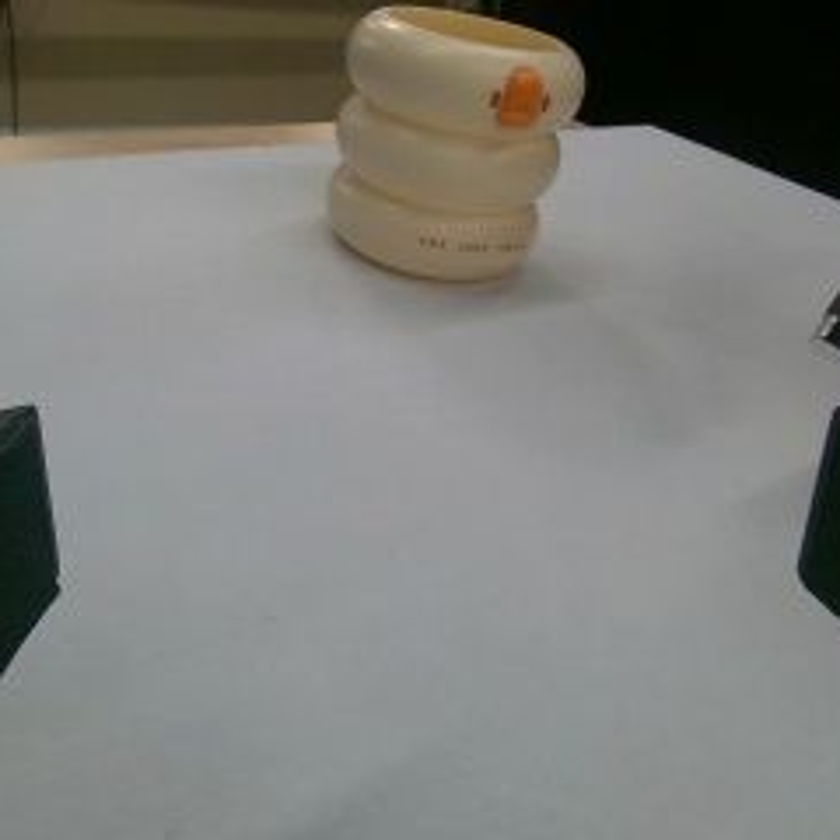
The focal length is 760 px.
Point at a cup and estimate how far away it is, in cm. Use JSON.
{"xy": [467, 82], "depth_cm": 29.2}
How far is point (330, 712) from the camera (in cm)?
16.7
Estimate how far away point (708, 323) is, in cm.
35.8
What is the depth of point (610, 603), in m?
0.205
